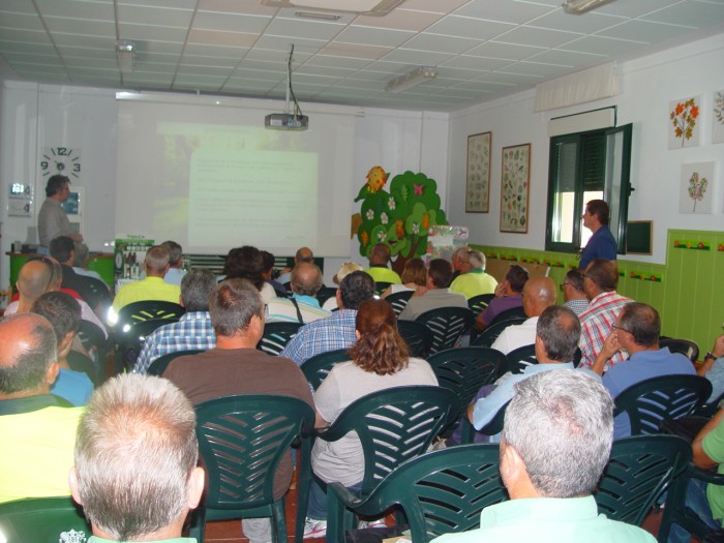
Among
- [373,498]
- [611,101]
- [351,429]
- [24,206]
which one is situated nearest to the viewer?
[373,498]

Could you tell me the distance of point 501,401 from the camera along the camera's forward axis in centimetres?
261

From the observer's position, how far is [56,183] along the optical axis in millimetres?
7996

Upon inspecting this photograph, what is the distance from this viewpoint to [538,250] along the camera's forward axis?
28.4 feet

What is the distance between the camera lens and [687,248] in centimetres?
635

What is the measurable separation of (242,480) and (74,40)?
5792 millimetres

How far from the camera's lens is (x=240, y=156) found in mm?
9477

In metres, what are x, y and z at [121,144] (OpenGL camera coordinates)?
(-3.08, 1.63, -9.02)

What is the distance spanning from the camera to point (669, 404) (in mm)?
2936

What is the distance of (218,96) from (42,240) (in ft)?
10.1

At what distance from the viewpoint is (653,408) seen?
9.55ft

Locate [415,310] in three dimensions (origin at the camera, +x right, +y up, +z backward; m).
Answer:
(0.38, -0.28, -4.99)

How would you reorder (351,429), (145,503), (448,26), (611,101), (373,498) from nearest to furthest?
(145,503), (373,498), (351,429), (448,26), (611,101)

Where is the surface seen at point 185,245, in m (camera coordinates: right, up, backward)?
(-2.36, 0.35, -9.42)

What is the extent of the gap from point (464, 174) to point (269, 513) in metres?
8.51

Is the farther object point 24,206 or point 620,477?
point 24,206

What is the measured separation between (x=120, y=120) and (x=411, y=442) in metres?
7.53

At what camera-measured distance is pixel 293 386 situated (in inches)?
103

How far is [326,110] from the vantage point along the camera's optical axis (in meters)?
9.72

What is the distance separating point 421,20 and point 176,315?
10.5 ft

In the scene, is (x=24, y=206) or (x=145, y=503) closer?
(x=145, y=503)

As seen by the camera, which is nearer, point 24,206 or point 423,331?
point 423,331

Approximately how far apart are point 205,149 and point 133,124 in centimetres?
94
